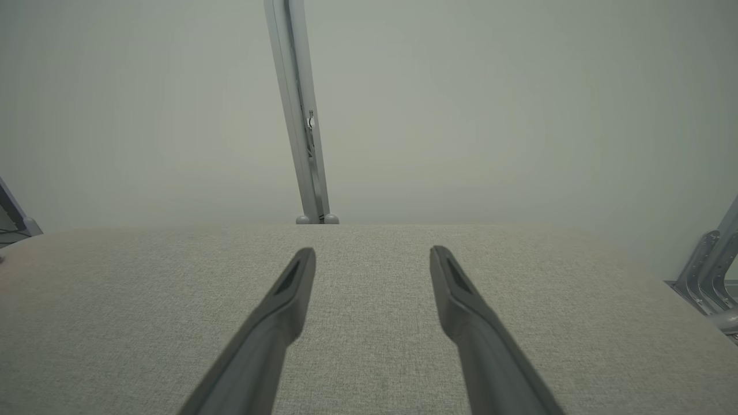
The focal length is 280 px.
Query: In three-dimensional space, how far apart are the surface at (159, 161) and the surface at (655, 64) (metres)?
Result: Around 1.14 m.
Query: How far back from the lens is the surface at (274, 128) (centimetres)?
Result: Around 67 cm.
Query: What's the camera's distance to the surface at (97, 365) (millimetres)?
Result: Around 243 mm.
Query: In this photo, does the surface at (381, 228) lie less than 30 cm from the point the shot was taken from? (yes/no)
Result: No.
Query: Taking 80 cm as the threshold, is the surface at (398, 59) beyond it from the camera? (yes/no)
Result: No.
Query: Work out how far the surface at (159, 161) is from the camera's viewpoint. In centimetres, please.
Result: Around 75 cm.
